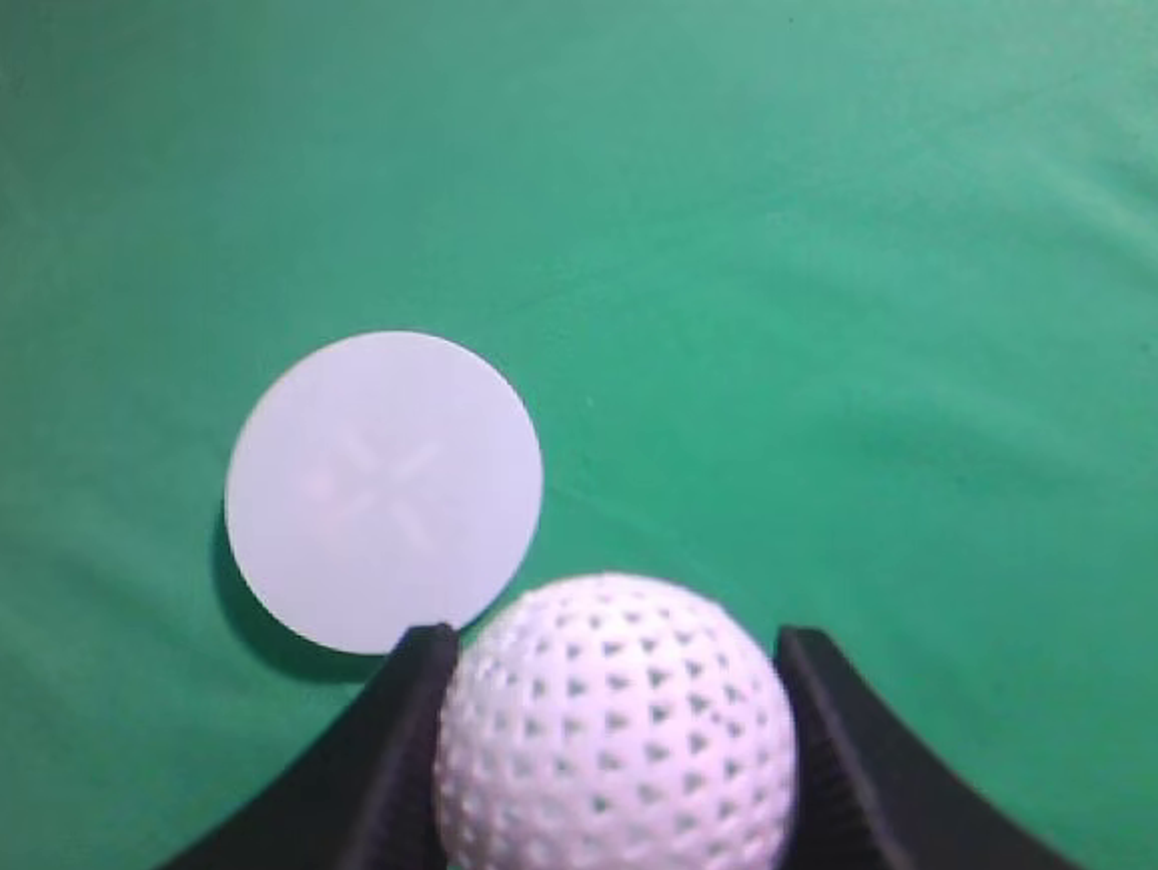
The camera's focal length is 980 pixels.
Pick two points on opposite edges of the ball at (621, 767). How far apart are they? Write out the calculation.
Physical size ~ 3.6 cm
Opposite edges: (435, 767), (796, 767)
Size in pixels = 796 - 435 = 361 px
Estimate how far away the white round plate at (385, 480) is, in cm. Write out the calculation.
Physical size ~ 11.9 cm
Opposite edges: (231, 541), (536, 437)
Size in pixels = sqrt((536 - 231)**2 + (541 - 437)**2) = 322 px
Distance = focal length * physical size / size in pixels = 980 * 11.9 / 322 = 36.2 cm
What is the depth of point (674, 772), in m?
0.09
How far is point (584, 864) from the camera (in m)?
0.09
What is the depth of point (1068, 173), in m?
0.33
